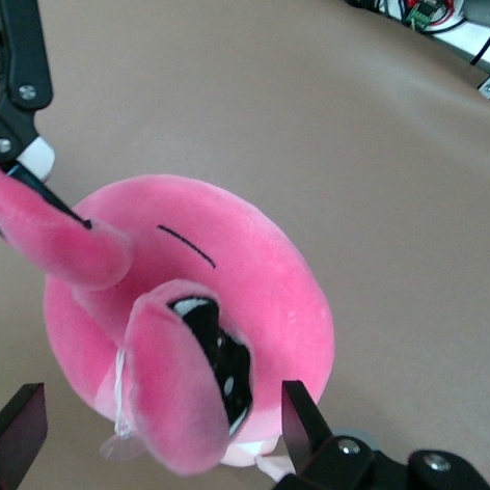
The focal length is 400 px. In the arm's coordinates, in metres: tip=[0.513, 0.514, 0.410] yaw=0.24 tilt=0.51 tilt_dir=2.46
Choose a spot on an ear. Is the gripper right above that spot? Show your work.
Ear: at (91, 259)
Going straight down, the gripper lands at: (163, 388)
Gap right in the picture ≈ -0.012 m
Gap up in the picture ≈ 0.046 m
Picture right, in the arm's axes = (cos(yaw), sin(yaw)) = (cos(0.24), sin(0.24)) = (0.971, 0.238)
Picture up, in the arm's axes = (-sin(yaw), cos(yaw)) = (-0.238, 0.971)
Move = gap right × picture right + gap up × picture up = -0.012 × (0.971, 0.238) + 0.046 × (-0.238, 0.971) = (-0.023, 0.042) m
New position = tip + move = (0.513, 0.514) + (-0.023, 0.042) = (0.490, 0.556) m
Distance to move = √((-0.023)² + 0.042²) = 0.048 m
Lined up (within 0.02 m)? 0.048 ≥ 0.02, so no
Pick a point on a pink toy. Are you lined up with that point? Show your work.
Pink toy: at (184, 305)
Going straight down, the gripper lands at: (163, 388)
Gap right in the picture ≈ 0.023 m
Gap up in the picture ≈ 0.027 m
Picture right, in the arm's axes = (cos(yaw), sin(yaw)) = (cos(0.24), sin(0.24)) = (0.971, 0.238)
Picture up, in the arm's axes = (-sin(yaw), cos(yaw)) = (-0.238, 0.971)
Move = gap right × picture right + gap up × picture up = 0.023 × (0.971, 0.238) + 0.027 × (-0.238, 0.971) = (0.016, 0.032) m
New position = tip + move = (0.513, 0.514) + (0.016, 0.032) = (0.529, 0.546) m
Distance to move = √(0.016² + 0.032²) = 0.036 m
Lined up (within 0.02 m)? 0.036 ≥ 0.02, so no
